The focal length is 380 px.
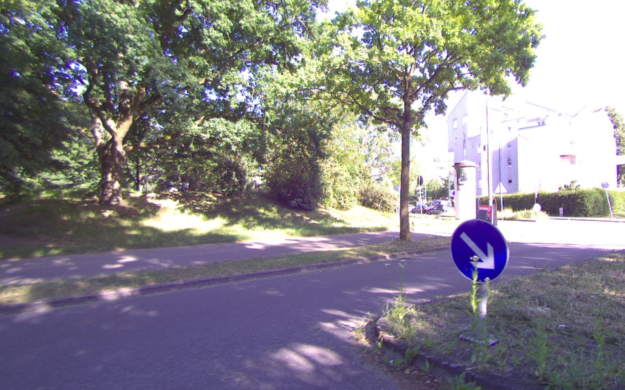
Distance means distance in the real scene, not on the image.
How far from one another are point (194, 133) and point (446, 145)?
196ft

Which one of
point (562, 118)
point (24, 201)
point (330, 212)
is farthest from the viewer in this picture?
point (562, 118)

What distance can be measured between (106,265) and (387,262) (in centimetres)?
737

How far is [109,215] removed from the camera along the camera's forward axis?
1773 cm

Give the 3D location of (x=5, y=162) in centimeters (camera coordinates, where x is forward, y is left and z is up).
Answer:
(950, 741, 76)

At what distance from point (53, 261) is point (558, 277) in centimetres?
1209

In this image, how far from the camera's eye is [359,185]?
31217 mm

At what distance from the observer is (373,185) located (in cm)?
3157

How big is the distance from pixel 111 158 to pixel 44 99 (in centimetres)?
931

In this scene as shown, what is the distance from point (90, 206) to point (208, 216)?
5.50 metres

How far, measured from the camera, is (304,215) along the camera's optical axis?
76.1ft

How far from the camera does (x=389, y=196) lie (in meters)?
30.7

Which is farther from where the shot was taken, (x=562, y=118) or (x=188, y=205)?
(x=562, y=118)

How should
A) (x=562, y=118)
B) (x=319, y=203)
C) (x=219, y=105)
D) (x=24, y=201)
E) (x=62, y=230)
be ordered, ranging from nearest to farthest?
(x=62, y=230) → (x=219, y=105) → (x=24, y=201) → (x=319, y=203) → (x=562, y=118)

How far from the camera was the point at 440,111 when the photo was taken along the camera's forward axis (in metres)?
16.5

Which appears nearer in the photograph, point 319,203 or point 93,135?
point 93,135

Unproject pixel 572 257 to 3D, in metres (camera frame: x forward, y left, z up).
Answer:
(9.76, -6.96, -1.62)

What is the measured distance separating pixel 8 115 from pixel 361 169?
86.6 feet

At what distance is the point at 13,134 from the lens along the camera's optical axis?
39.1ft

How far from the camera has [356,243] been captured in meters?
14.1

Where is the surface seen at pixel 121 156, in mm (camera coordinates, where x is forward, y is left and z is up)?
(19611, 9690, 1875)

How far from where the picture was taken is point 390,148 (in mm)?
37709

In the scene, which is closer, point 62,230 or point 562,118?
point 62,230
